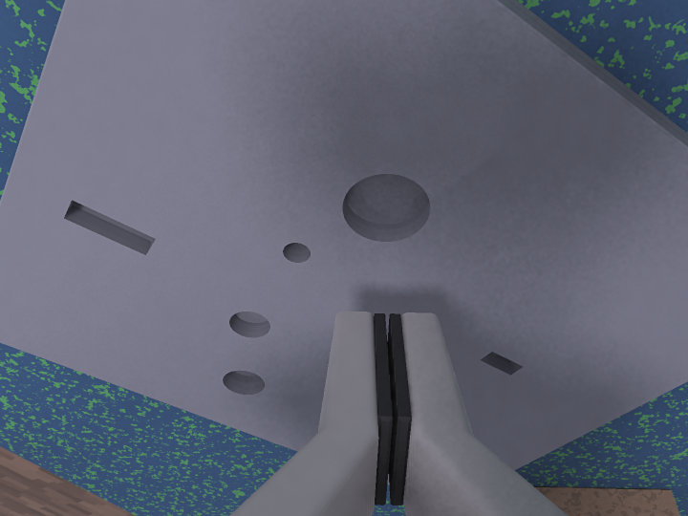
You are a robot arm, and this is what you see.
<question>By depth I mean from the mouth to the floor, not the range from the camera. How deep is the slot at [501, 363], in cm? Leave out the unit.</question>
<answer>0.4</answer>
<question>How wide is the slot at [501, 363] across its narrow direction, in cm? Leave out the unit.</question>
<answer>0.5</answer>
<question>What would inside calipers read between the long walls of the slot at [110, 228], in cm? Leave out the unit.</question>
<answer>0.6</answer>
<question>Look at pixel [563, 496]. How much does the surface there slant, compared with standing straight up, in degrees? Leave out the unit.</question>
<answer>0</answer>
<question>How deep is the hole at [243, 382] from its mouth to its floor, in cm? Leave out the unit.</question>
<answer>0.6</answer>
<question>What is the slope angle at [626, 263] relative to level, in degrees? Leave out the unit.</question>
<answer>0</answer>
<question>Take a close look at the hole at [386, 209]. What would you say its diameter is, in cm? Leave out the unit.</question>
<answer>1.8</answer>
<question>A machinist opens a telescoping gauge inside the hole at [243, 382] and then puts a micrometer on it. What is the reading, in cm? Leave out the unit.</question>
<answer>1.2</answer>
